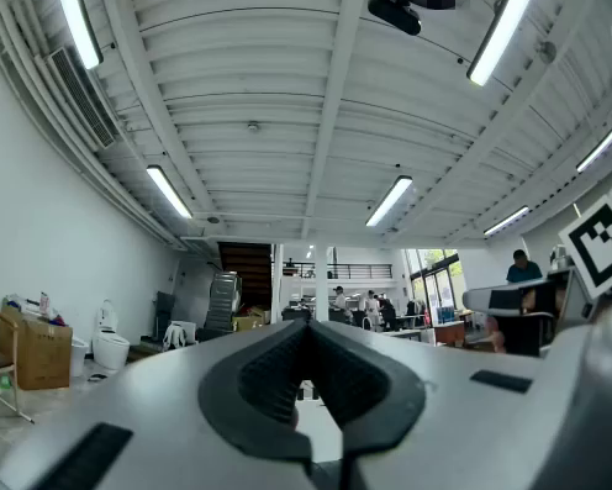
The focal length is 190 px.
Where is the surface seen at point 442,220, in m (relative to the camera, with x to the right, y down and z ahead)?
(2.980, -0.490, 3.536)

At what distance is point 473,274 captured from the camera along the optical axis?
486.7cm

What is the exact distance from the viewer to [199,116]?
1507 mm

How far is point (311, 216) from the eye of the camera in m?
3.065

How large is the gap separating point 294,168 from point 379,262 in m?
5.821

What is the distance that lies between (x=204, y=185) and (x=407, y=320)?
6.035m

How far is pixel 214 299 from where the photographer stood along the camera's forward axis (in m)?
3.534

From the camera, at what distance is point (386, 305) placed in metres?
5.004

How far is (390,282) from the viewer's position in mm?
6563

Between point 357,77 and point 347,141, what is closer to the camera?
point 357,77

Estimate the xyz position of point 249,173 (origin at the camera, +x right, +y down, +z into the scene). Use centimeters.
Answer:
(-77.0, -97.3, 237.0)

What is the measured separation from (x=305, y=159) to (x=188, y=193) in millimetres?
2017

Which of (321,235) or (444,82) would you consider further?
(321,235)

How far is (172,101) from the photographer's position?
1286mm

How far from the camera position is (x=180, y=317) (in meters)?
4.353

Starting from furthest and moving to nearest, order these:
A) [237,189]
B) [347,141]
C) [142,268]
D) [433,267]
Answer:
[433,267], [142,268], [237,189], [347,141]

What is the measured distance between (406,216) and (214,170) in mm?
3385

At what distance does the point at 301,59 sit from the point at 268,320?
4.183 m

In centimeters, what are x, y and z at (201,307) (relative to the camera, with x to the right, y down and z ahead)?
(-286.9, 178.9, 469.8)

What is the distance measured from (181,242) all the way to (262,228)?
2039 mm

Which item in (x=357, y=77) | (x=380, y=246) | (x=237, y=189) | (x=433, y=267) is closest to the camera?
(x=357, y=77)

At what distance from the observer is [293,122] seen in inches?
65.83

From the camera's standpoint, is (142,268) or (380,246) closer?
(142,268)
